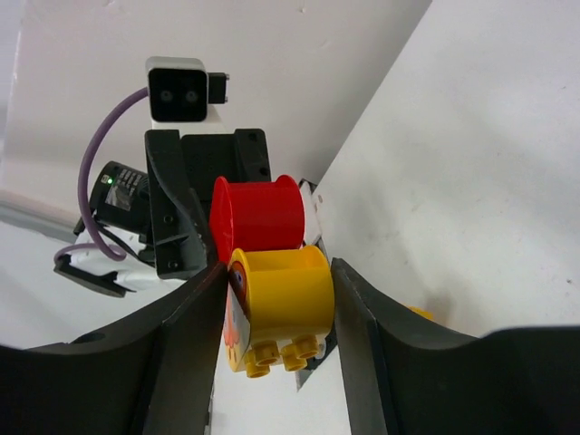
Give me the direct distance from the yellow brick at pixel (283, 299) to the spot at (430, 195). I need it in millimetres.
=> about 316 millimetres
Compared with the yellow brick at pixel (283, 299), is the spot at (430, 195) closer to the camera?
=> no
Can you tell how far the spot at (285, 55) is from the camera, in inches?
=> about 24.7 inches
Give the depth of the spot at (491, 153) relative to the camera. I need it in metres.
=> about 0.331 metres
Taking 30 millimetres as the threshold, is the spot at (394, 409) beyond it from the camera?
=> yes
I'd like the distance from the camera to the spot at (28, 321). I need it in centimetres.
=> about 92.8 centimetres
